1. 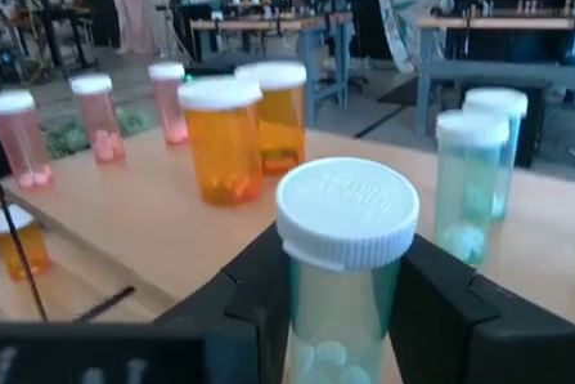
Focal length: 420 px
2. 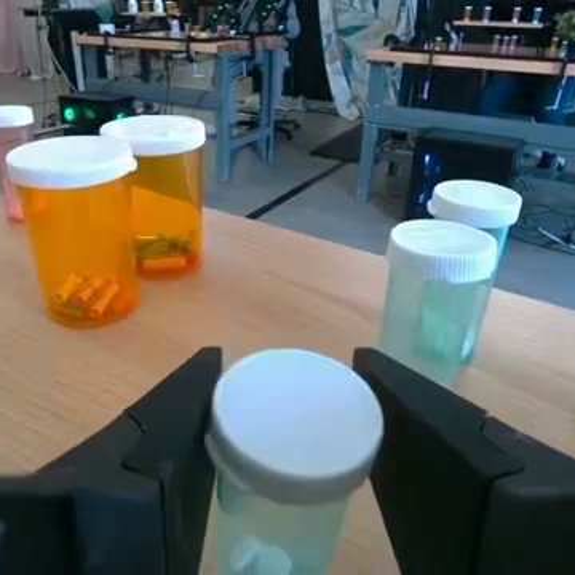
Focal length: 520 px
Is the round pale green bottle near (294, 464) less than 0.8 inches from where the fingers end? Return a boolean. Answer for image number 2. False
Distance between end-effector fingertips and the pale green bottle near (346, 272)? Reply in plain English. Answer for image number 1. My estimate: 1.1 inches.
